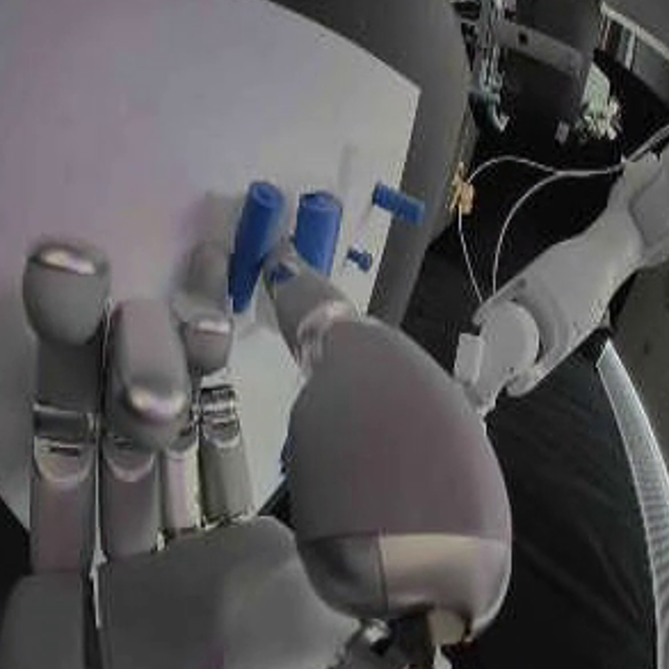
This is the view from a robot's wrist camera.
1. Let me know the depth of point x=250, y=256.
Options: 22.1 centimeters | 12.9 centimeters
12.9 centimeters
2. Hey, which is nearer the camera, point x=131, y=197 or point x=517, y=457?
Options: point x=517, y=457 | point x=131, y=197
point x=131, y=197
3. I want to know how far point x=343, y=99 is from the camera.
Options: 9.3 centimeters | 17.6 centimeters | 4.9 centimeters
17.6 centimeters
